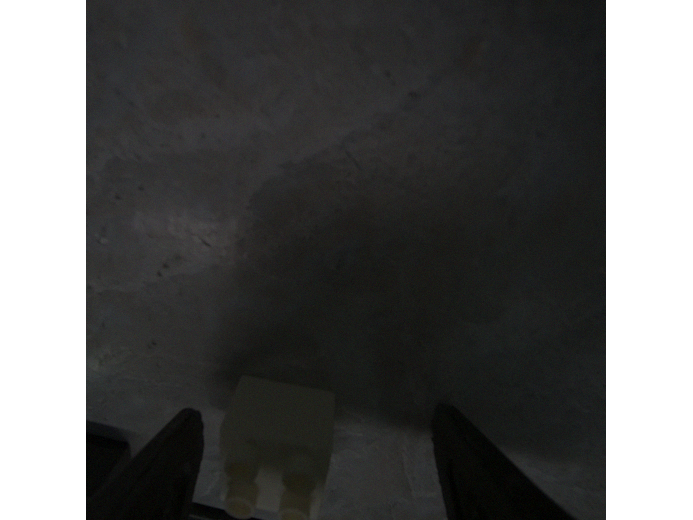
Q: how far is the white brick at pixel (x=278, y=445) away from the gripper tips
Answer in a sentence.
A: The gap between the jaw tips and the white brick at pixel (x=278, y=445) is about 1.8 cm.
